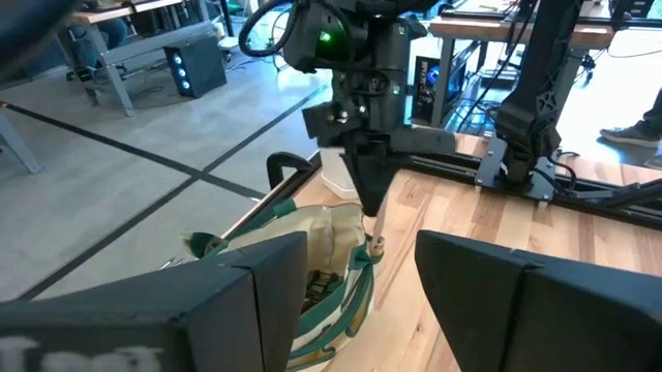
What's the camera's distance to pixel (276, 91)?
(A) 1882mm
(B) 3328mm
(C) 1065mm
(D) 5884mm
B
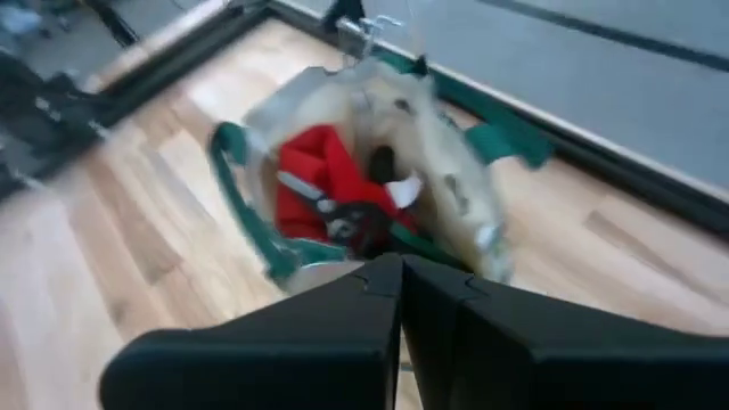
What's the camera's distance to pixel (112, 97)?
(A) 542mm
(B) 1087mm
A
